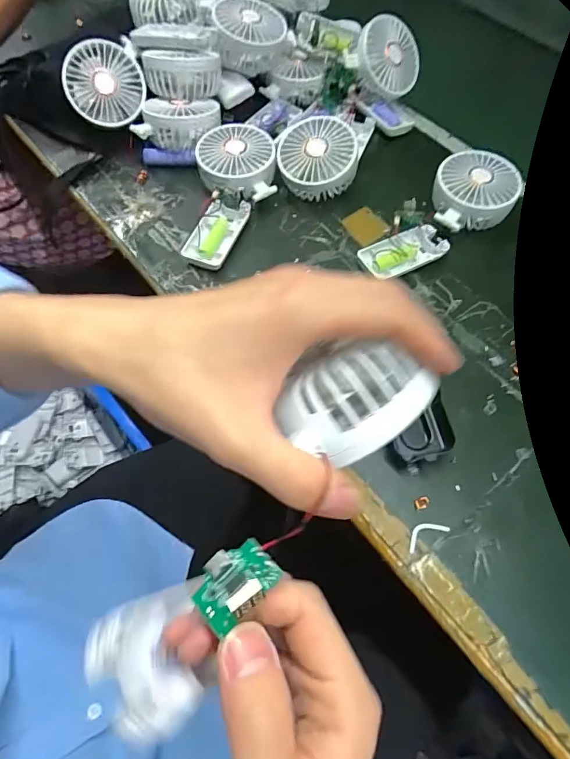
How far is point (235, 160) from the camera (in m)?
0.477
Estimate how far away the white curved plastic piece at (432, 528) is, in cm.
34.5
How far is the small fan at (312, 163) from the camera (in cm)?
49.1
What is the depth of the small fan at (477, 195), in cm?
47.4
